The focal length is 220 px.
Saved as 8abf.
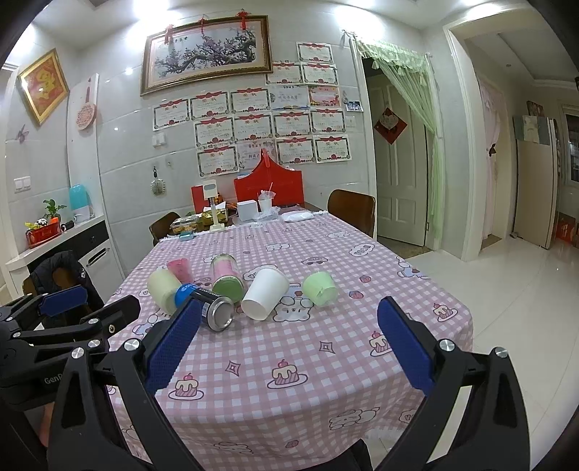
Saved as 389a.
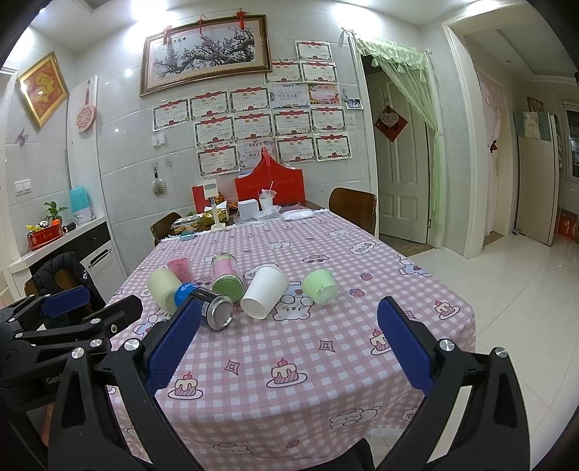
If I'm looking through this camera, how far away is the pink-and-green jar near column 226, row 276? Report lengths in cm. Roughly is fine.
around 43cm

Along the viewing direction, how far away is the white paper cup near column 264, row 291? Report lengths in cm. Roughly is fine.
around 39cm

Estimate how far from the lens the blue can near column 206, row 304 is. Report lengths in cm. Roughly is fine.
around 35cm

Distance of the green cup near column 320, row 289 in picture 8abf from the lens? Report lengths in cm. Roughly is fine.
around 39cm

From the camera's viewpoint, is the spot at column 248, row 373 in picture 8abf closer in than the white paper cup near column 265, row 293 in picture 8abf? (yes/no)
yes

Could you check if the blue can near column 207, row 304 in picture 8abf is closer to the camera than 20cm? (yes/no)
no

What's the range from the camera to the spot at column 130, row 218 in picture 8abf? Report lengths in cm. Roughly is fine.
around 136cm

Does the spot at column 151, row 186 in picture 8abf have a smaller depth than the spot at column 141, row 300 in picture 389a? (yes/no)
no

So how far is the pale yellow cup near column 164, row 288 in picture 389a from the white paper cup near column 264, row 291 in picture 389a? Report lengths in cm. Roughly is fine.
around 21cm

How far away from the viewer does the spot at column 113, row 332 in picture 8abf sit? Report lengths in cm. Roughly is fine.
around 9cm

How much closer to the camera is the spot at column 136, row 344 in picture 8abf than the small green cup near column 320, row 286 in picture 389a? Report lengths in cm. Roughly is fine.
32cm

